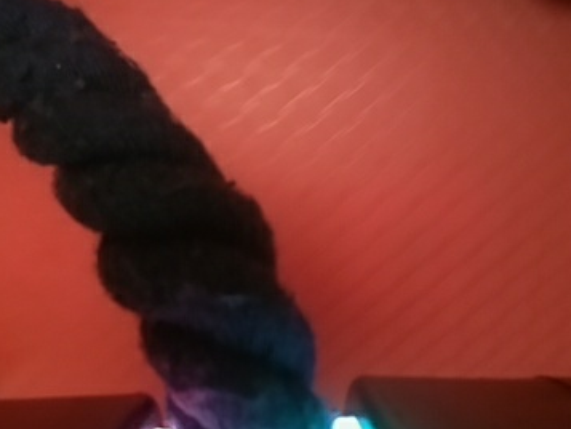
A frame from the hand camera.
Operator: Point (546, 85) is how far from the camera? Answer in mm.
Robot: 169 mm
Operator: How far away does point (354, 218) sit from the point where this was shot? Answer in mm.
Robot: 170 mm
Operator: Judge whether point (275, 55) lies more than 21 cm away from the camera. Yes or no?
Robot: no
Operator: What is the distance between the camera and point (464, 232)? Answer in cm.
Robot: 17.3 cm
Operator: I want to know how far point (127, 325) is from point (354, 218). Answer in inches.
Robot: 3.2 in
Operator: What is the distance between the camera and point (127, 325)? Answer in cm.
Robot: 16.7 cm
